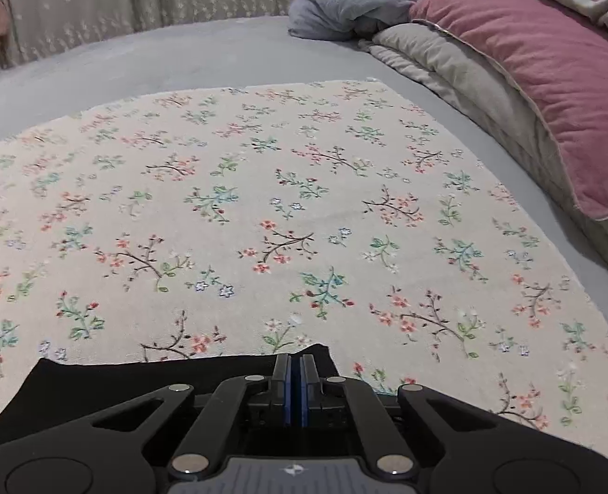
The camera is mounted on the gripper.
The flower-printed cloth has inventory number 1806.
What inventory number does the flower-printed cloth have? 1806
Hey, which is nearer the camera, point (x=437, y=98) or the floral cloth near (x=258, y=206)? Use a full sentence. Of the floral cloth near (x=258, y=206) and point (x=437, y=98), the one nearer the lens is the floral cloth near (x=258, y=206).
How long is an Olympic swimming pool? An Olympic swimming pool is 50 metres long.
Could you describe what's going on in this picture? A cream cloth printed with small flowers and sprigs is spread over a grey surface that looks like a bed. Pink and grey bedding is piled at the upper right, and patterned fabric hangs in the background. A dark gripper reaches in from the bottom, with some black fabric beside it.
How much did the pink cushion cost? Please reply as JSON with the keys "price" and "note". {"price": null, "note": "The photo doesn't show what the cushion cost."}
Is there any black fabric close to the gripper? Yes, there is.
